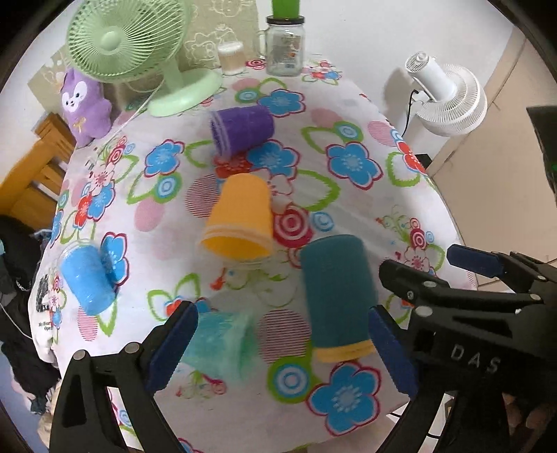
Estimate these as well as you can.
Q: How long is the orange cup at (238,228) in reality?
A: 3.6 inches
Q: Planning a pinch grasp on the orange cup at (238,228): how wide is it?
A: 2.3 inches
